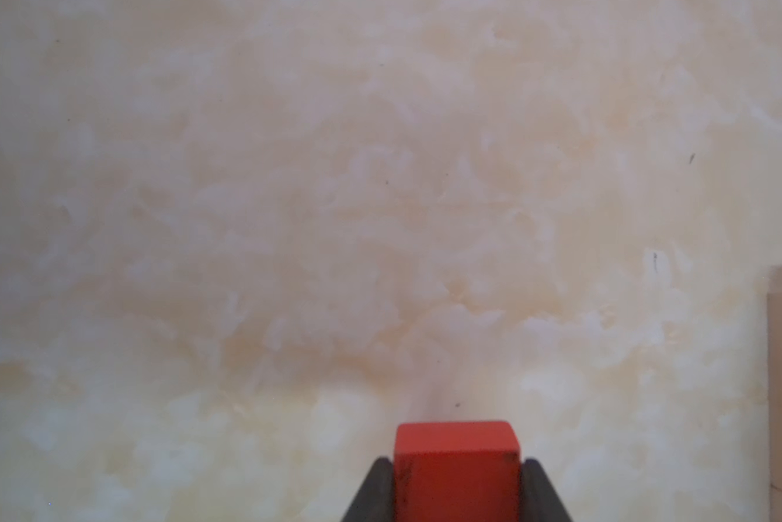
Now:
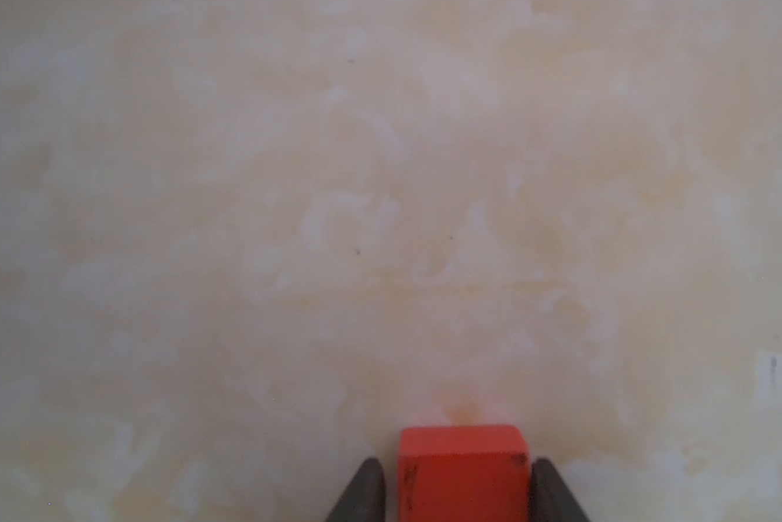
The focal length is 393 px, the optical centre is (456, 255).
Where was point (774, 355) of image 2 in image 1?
[655, 251]
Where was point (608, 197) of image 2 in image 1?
[546, 151]
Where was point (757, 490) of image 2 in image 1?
[648, 338]
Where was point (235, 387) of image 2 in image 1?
[306, 268]
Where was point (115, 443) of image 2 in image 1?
[226, 304]
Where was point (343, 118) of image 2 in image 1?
[376, 99]
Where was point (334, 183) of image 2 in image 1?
[371, 139]
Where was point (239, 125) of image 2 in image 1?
[310, 102]
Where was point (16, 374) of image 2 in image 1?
[160, 258]
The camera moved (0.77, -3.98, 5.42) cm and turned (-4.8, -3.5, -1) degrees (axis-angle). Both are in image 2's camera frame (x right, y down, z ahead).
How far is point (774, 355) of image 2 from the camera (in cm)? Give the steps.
Same point in image 1: (655, 251)
Lens distortion: small
Corrected for the turn = (655, 251) rotated by (4.8, 3.5, 1) degrees = (687, 221)
Disparity in y = 221 - 355 = -134 px
Pixels from centre = 221 - 255 = -34 px
Depth = (focal length * move down - pixels from centre * move ahead) / disparity = (393 * (-3.98) - (-34) * 5.42) / (-134) = (-1564.14 - (-184.28)) / (-134) = -1379.86 / (-134) = 10.3 cm
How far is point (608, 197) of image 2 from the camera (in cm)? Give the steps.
Same point in image 1: (546, 151)
Lens distortion: small
Corrected for the turn = (546, 151) rotated by (4.8, 3.5, 1) degrees = (577, 115)
Disparity in y = 115 - 197 = -82 px
Pixels from centre = 115 - 255 = -140 px
Depth = (focal length * move down - pixels from centre * move ahead) / disparity = (393 * (-3.98) - (-140) * 5.42) / (-82) = (-1564.14 - (-758.8)) / (-82) = -805.34 / (-82) = 9.8 cm
